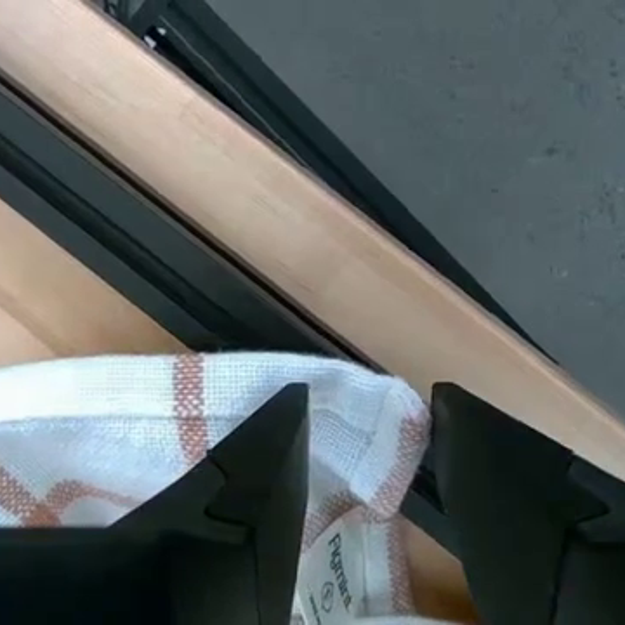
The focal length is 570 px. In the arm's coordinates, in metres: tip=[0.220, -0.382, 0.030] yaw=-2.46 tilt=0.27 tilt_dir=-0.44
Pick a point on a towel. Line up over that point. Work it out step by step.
Towel: pixel (44, 443)
Where the gripper would land: (377, 398)
Offset right in the picture ~ -0.073 m
Offset up in the picture ~ -0.012 m
Picture right, in the arm's axes = (cos(yaw), sin(yaw)) = (cos(-2.46), sin(-2.46)) = (-0.777, -0.630)
Picture up, in the arm's axes = (-sin(yaw), cos(yaw)) = (0.630, -0.777)
Move = offset right * picture right + offset up * picture up = -0.073 * (-0.777, -0.630) + (-0.012) * (0.630, -0.777) = (0.049, 0.055) m
Target = tip + move = (0.220, -0.382) + (0.049, 0.055) = (0.269, -0.327) m
Length of the move = sqrt(0.049**2 + 0.055**2) = 0.074 m
Lined up to begin with (within 0.02 m)? 0.074 >= 0.02, so no
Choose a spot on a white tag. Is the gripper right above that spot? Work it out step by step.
White tag: pixel (330, 572)
Where the gripper would land: (377, 398)
Offset right in the picture ~ -0.011 m
Offset up in the picture ~ -0.048 m
Picture right, in the arm's axes = (cos(yaw), sin(yaw)) = (cos(-2.46), sin(-2.46)) = (-0.777, -0.630)
Picture up, in the arm's axes = (-sin(yaw), cos(yaw)) = (0.630, -0.777)
Move = offset right * picture right + offset up * picture up = -0.011 * (-0.777, -0.630) + (-0.048) * (0.630, -0.777) = (-0.022, 0.044) m
Target = tip + move = (0.220, -0.382) + (-0.022, 0.044) = (0.198, -0.338) m
Length of the move = sqrt((-0.022)**2 + 0.044**2) = 0.049 m
Lined up (within 0.02 m)? 0.049 >= 0.02, so no
